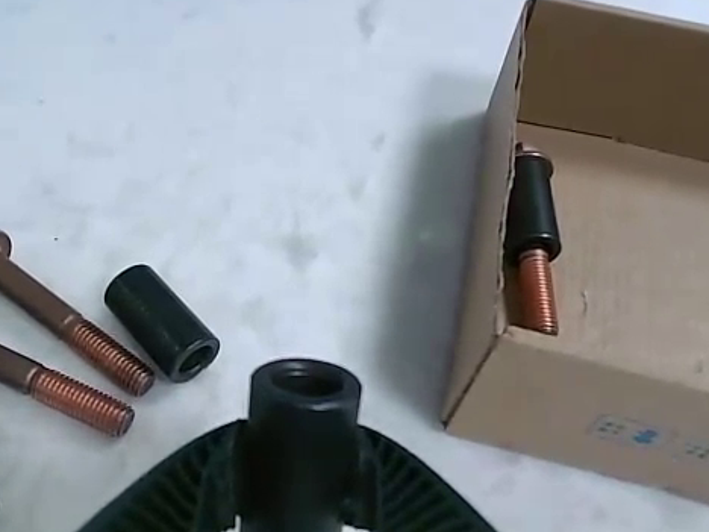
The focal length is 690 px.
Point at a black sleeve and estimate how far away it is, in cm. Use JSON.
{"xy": [303, 456], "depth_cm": 11.3}
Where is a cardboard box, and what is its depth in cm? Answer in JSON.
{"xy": [612, 406], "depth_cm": 14.7}
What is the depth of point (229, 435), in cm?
12.3
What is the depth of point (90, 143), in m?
0.241
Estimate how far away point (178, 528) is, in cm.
10.0
